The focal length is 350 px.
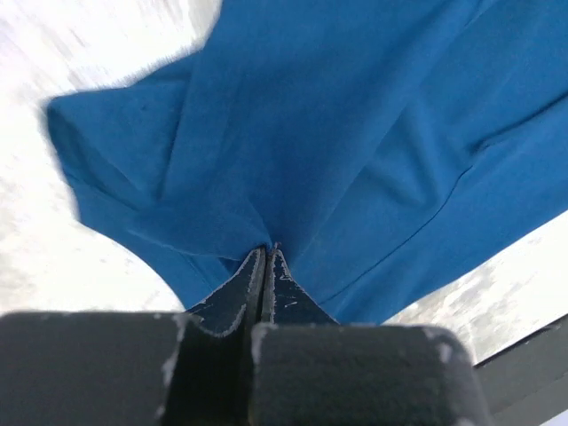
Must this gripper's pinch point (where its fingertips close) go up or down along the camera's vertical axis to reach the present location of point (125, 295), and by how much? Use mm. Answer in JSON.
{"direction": "down", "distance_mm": 37}

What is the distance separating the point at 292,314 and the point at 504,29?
25.0cm

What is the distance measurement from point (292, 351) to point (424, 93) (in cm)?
23.4

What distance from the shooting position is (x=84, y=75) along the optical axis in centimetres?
19.2

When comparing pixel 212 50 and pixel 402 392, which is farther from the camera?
pixel 212 50

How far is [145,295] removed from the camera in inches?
9.49

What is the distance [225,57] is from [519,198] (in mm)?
246

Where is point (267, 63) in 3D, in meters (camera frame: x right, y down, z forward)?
(-0.009, -0.090, 0.205)

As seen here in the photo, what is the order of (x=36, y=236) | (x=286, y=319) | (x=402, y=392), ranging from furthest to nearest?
1. (x=36, y=236)
2. (x=286, y=319)
3. (x=402, y=392)

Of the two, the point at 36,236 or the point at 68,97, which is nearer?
the point at 68,97

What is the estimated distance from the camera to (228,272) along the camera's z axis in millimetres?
243

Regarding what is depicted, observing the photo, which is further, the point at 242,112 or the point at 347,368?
the point at 242,112

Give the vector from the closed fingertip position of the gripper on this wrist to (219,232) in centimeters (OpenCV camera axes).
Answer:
(-3.2, -0.7, 6.2)

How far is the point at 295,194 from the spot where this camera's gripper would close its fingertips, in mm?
79

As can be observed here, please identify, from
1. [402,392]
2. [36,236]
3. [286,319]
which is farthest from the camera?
[36,236]

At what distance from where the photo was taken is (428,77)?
0.23 metres

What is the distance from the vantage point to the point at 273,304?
0.09 m

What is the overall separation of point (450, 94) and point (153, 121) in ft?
0.64

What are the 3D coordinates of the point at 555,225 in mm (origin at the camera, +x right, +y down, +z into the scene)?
(234, 9, 295)

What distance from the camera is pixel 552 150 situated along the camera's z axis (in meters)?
0.27

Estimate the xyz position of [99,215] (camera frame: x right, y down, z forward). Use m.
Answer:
(-0.114, 0.000, 0.215)

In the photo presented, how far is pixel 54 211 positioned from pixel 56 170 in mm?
26

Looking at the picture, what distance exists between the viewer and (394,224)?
0.846ft

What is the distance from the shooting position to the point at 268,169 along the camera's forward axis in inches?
8.71

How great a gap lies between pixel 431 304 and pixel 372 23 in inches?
8.86

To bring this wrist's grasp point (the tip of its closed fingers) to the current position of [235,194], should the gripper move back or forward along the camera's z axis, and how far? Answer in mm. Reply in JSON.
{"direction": "forward", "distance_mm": 72}

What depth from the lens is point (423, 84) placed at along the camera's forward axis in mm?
225
